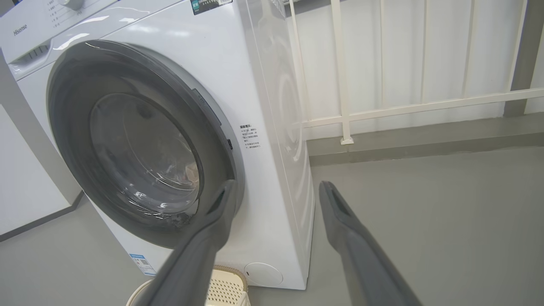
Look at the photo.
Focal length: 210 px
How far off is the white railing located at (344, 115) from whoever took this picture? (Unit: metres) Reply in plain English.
The camera is 1.033 metres from the white railing located at (344, 115).

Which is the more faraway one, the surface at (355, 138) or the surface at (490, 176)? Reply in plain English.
That's the surface at (355, 138).

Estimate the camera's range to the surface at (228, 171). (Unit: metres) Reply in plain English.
I'd say 0.358 metres.

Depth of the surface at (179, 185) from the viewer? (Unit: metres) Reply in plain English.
Estimated at 0.556 metres.

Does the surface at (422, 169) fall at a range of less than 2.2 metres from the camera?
Yep.

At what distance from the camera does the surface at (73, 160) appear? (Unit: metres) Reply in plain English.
About 0.475 metres from the camera.

